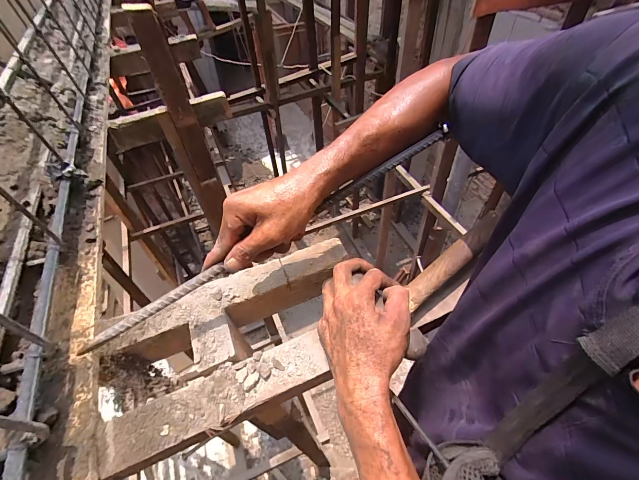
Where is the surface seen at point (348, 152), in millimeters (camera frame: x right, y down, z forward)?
(31, -93, 330)

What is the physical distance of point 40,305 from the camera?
0.349 metres

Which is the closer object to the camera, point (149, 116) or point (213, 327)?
point (213, 327)

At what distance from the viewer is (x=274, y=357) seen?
35.6 centimetres

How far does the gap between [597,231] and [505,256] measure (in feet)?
0.208

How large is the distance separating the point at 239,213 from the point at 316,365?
0.189 metres

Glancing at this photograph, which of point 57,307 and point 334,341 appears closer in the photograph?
point 334,341

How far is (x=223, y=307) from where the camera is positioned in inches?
15.79

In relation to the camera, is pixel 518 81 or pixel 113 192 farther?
pixel 113 192

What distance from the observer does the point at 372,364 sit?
11.86 inches

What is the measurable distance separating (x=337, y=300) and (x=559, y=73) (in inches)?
10.57

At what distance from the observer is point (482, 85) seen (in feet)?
0.999

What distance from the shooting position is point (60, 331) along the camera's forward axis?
382mm

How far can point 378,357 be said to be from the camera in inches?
11.85

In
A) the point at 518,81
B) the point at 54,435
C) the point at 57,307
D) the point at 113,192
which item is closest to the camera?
the point at 518,81

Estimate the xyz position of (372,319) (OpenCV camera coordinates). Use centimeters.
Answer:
(5.3, 8.0, 31.3)

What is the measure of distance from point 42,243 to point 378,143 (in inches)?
19.09

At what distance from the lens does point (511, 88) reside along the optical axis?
270 millimetres

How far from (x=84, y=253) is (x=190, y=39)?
90.5 centimetres

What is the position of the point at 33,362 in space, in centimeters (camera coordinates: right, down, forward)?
(-28.6, 12.2, 31.3)

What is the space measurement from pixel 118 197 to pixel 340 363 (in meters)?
1.960

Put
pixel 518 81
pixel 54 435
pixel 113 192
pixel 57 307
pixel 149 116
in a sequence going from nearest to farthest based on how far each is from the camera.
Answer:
pixel 518 81 → pixel 54 435 → pixel 57 307 → pixel 149 116 → pixel 113 192

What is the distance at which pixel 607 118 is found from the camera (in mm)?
187
